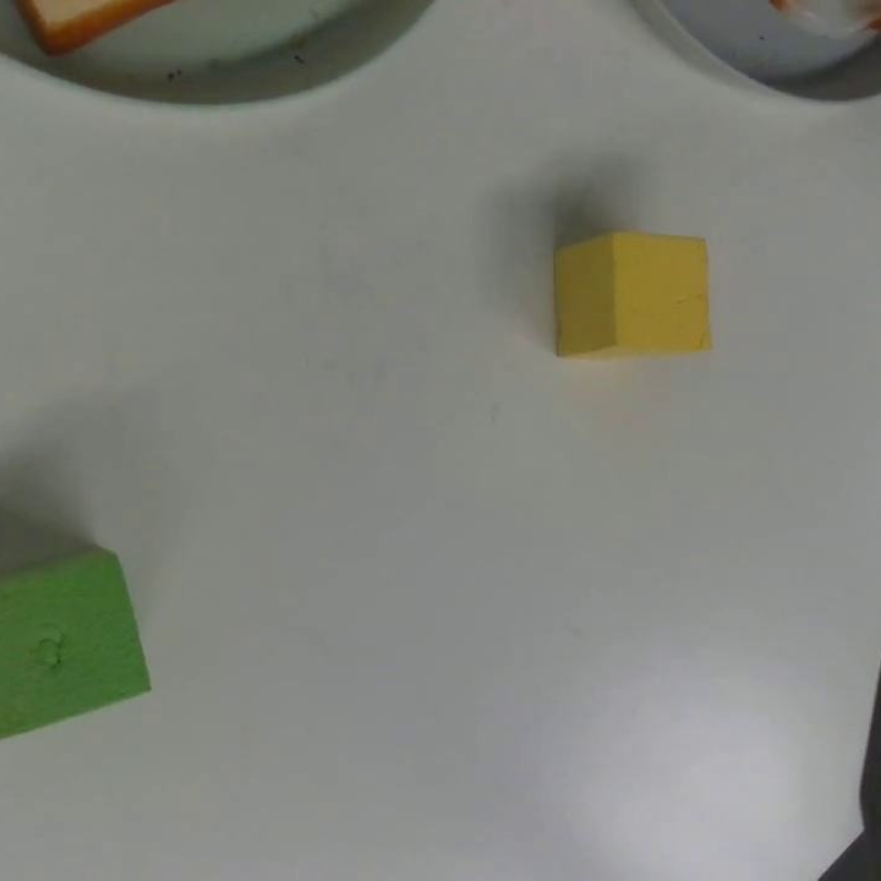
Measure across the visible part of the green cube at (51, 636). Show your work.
Real size ≈ 3.5 cm
Edges: (33, 566), (73, 716)
Size in the image = sqrt((73 - 33)^2 + (716 - 566)^2) = 155 px
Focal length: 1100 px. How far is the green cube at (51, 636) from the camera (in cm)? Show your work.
Depth = focal length * real size / size in the image = 1100 * 3.5 / 155 = 24.8 cm
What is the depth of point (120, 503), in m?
0.289
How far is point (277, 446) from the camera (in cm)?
30.9
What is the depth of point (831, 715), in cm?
40.2
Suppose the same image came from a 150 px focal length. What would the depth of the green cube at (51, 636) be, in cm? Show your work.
Depth = focal length * real size / size in the image = 150 * 3.5 / 155 = 3.4 cm
